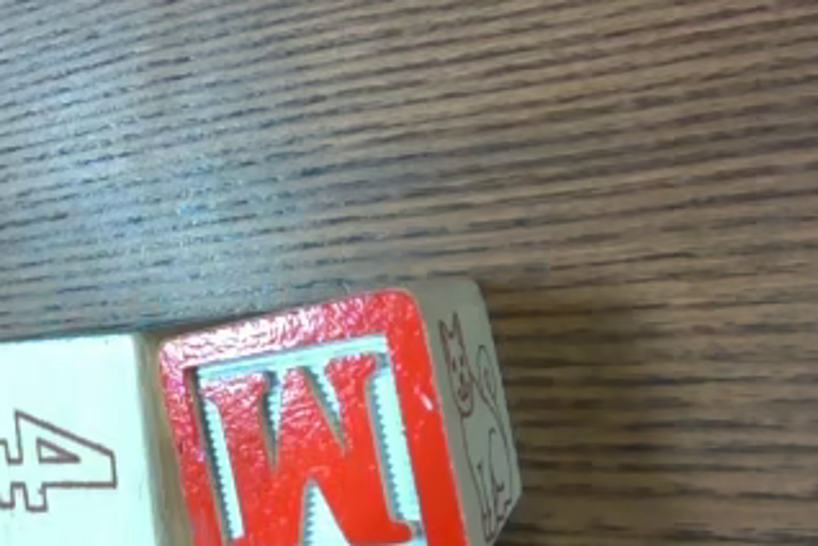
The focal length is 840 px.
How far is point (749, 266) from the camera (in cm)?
9.5
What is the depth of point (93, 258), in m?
0.128
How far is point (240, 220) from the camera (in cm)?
11.8
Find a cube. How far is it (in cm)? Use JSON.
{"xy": [335, 397], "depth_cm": 8.1}
